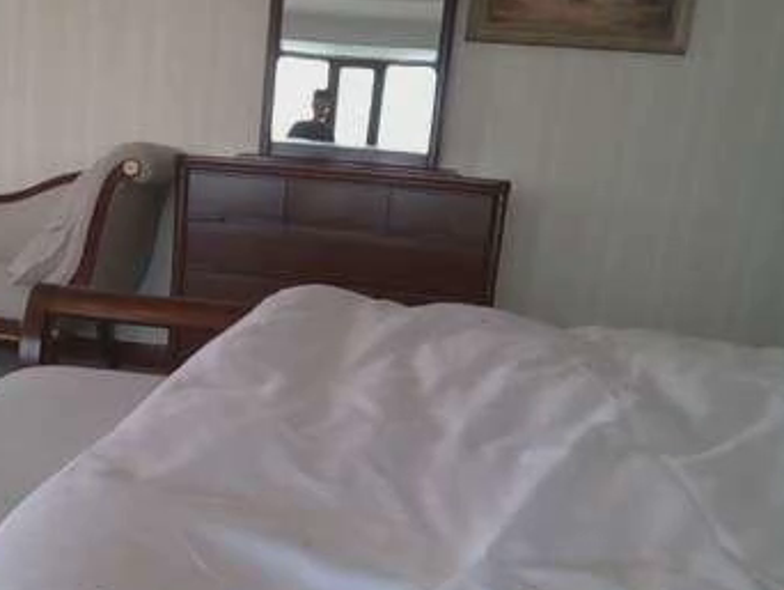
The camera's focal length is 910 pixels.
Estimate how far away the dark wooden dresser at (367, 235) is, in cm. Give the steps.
Actual size ~ 112.6 cm
Edge pixels: (177, 227), (500, 241)
Apparent size = sqrt((500 - 177)**2 + (241 - 227)**2) = 323 px
Depth = focal length * actual size / apparent size = 910 * 112.6 / 323 = 317.2 cm
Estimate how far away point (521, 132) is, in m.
3.446
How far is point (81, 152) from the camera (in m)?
3.674
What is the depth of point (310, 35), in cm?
342.5
